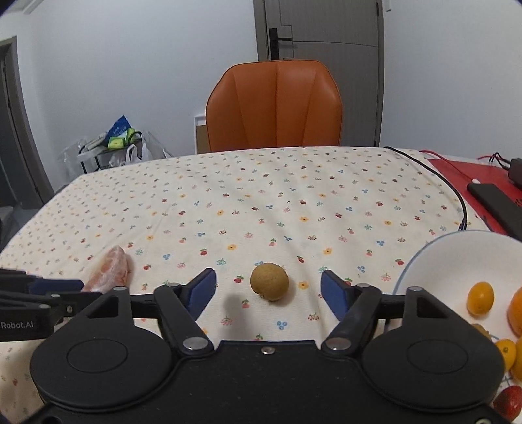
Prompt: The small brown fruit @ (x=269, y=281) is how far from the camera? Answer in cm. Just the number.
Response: 16.0

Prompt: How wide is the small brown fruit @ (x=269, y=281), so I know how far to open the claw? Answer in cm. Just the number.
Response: 2.8

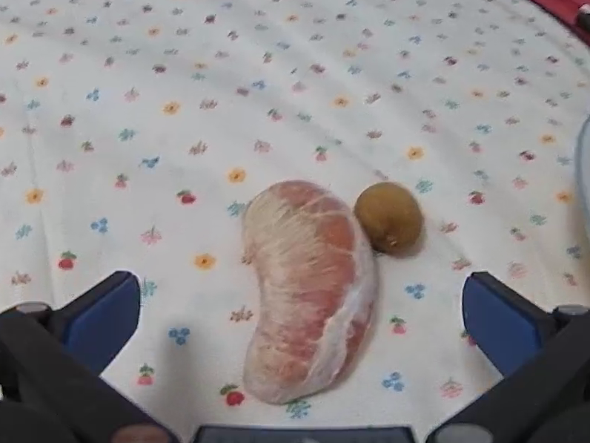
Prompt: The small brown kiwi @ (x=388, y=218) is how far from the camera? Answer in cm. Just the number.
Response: 20.5

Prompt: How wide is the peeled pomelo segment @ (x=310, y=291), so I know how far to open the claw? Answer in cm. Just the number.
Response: 4.0

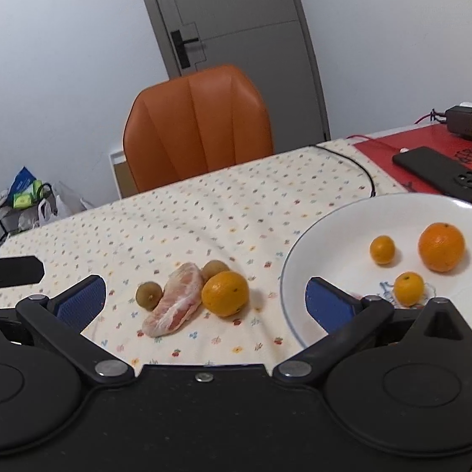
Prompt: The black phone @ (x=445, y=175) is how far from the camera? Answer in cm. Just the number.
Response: 31.4

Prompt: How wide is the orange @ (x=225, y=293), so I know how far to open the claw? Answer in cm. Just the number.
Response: 3.9

